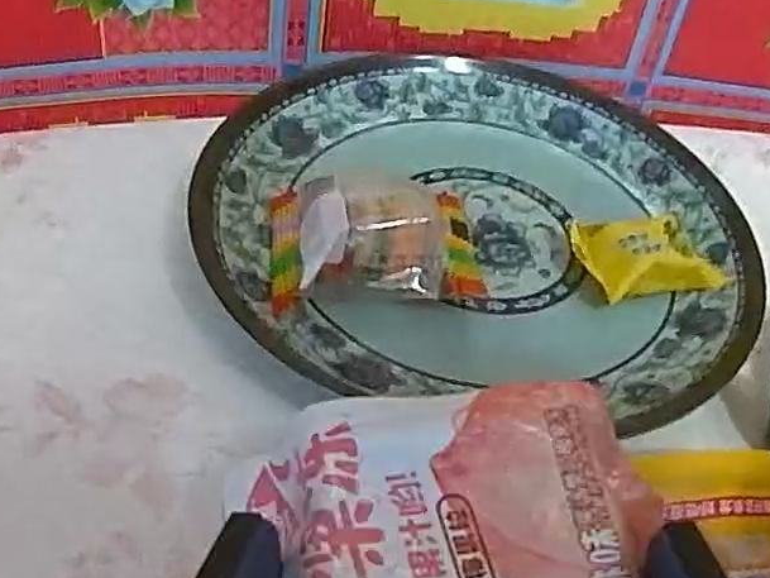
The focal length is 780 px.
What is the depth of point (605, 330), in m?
0.221
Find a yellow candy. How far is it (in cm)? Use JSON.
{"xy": [632, 259], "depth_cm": 22.1}
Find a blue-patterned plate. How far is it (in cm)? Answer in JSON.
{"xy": [535, 151], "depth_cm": 27.6}
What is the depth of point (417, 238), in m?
0.201
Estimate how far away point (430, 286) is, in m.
0.206
